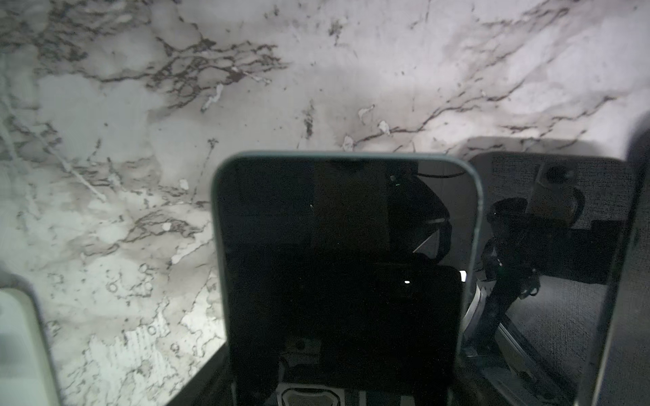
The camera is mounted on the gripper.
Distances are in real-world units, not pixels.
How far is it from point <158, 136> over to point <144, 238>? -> Somewhere around 51 mm.
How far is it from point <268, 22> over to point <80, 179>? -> Somewhere around 123 mm.
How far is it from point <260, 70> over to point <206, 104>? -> Somewhere around 31 mm.
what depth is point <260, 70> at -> 107 mm.
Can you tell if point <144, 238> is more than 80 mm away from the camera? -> yes
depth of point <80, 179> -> That's 118 mm.
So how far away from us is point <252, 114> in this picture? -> Somewhere near 110 mm.
